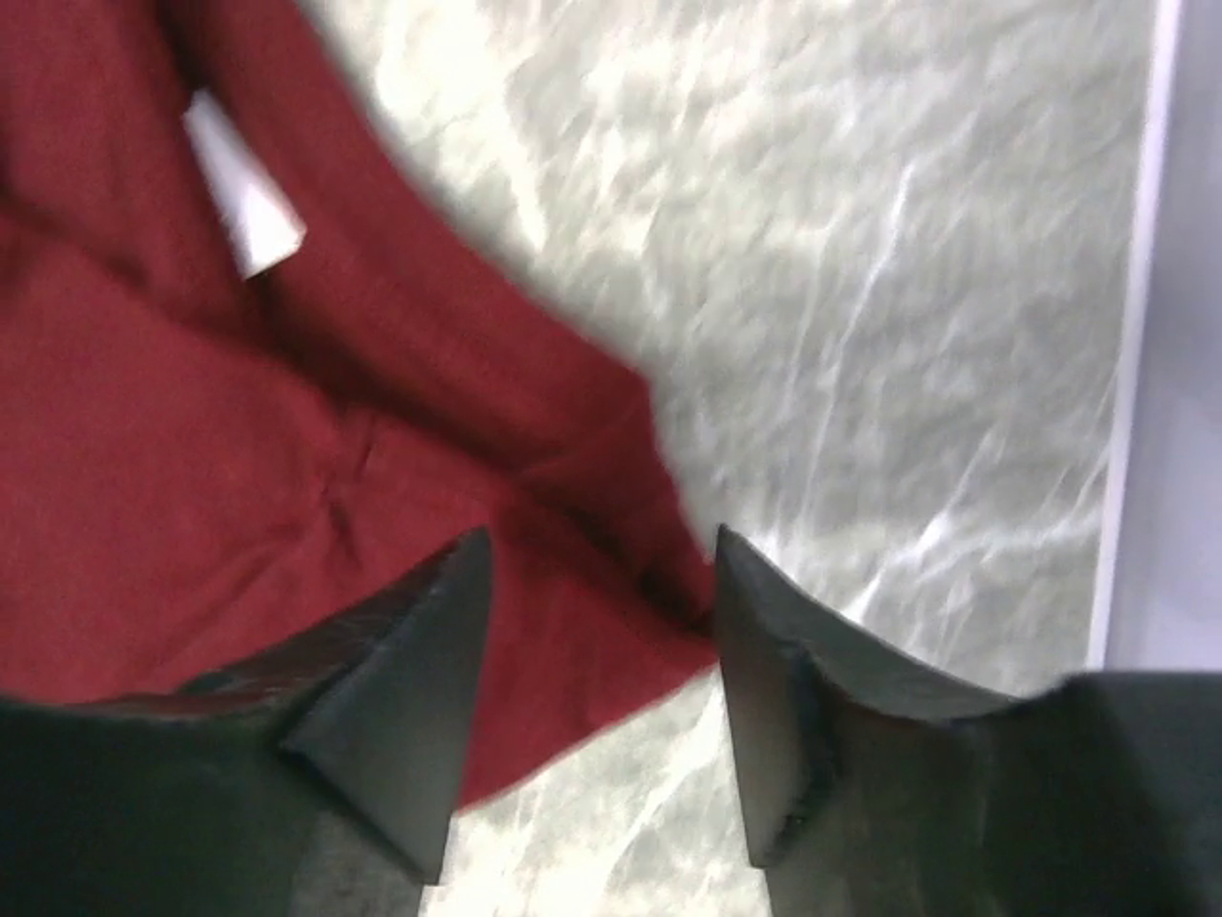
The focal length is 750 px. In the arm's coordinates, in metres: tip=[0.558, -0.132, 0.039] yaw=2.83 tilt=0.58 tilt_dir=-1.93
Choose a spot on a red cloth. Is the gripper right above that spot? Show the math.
Red cloth: at (231, 453)
Where the gripper would land: (600, 519)
Gap right in the image ≈ -0.077 m
Gap up in the image ≈ 0.016 m
Image right, in the arm's axes = (cos(yaw), sin(yaw)) = (cos(2.83), sin(2.83)) = (-0.952, 0.307)
Image up, in the arm's axes = (-sin(yaw), cos(yaw)) = (-0.307, -0.952)
Move = gap right × image right + gap up × image up = -0.077 × (-0.952, 0.307) + 0.016 × (-0.307, -0.952) = (0.068, -0.039) m
Target = tip + move = (0.558, -0.132) + (0.068, -0.039) = (0.626, -0.171) m
Length of the move = √(0.068² + (-0.039)²) = 0.078 m
Lined up (within 0.02 m)? 0.078 ≥ 0.02, so no
